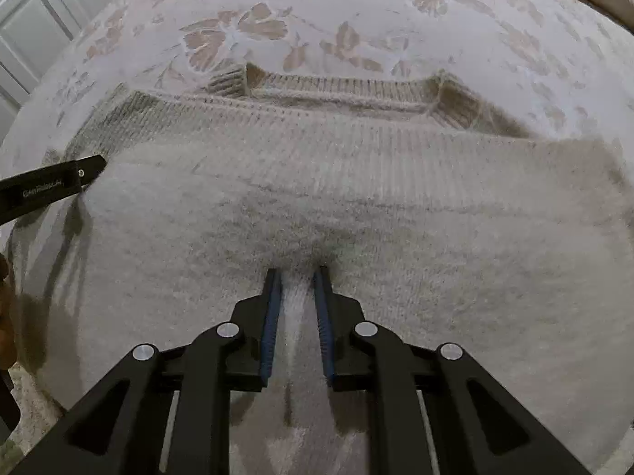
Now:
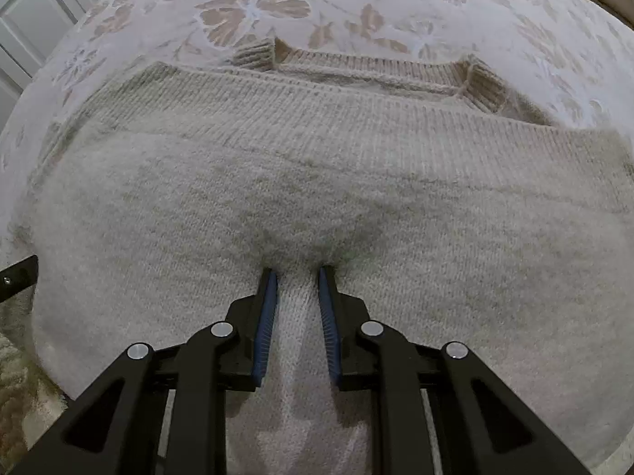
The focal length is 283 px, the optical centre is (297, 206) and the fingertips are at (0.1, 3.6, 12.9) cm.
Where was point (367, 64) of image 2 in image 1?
[338, 85]
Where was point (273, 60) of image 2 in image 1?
[245, 86]
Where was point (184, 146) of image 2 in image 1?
[158, 174]
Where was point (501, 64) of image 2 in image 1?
[477, 76]
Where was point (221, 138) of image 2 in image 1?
[191, 166]
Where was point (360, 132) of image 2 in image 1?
[321, 157]
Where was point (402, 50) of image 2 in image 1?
[374, 68]
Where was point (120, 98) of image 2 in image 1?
[105, 130]
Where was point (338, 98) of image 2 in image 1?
[303, 123]
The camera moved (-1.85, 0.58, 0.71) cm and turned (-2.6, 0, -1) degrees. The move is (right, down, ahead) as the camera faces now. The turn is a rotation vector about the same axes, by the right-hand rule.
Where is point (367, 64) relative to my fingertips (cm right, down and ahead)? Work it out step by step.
Same point in image 1: (338, 85)
Lens distortion: too large to triangulate
Depth by eye ≈ 17.0 cm
Right of the camera ≈ 4.8 cm
Down from the camera ≈ -9.7 cm
Offset = (right, down, depth) − fingertips = (4.8, -9.7, 17.0) − (0.1, 3.6, 12.9) = (4.7, -13.3, 4.1) cm
Would closing now pinch that exact spot? no
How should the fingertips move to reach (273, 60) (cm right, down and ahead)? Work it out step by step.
Same point in image 1: (245, 86)
Lens distortion: large, but it has little effect on this depth
Corrected for the turn = (245, 86) rotated by (2.6, 0, 1) degrees = (246, 70)
Disparity in x = 246 − 273 = -27 px
Pixels from centre = 246 − 297 = -51 px
Depth = (focal length × move right − pixels from centre × move ahead) / disparity = (283 × (-1.85) − (-51) × 0.71) / (-27) = (-523.55 − (-36.21)) / (-27) = -487.34 / (-27) = 18.0 cm
Right of the camera ≈ -1.7 cm
Down from the camera ≈ -10.3 cm
Offset = (right, down, depth) − fingertips = (-1.7, -10.3, 18.0) − (0.1, 3.6, 12.9) = (-1.8, -13.9, 5.1) cm
Would closing now pinch that exact spot? no
